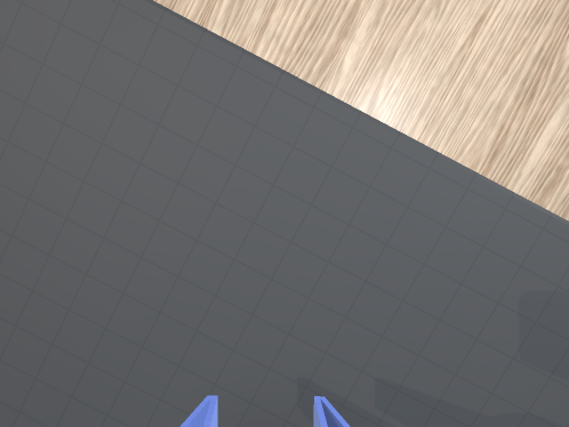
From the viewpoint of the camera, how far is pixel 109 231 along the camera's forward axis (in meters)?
0.170

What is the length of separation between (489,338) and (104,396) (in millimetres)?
171

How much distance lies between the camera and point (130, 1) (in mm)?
161

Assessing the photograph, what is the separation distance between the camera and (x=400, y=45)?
89.7cm

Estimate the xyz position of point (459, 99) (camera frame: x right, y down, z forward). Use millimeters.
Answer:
(387, -252, 911)

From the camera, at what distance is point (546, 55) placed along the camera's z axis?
2.971 feet

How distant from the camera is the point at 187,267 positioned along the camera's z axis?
0.172 meters

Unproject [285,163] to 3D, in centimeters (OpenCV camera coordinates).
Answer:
(0.0, -2.1, 16.8)

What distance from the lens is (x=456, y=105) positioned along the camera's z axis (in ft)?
2.992

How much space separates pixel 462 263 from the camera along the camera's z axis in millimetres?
174

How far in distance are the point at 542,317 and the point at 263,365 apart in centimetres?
12.1

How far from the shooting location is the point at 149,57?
0.535ft

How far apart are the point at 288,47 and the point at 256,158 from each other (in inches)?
31.62

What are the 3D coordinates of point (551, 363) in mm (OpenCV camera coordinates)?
(114, 64, 178)

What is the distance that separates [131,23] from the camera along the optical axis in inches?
6.37

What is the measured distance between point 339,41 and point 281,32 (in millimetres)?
130
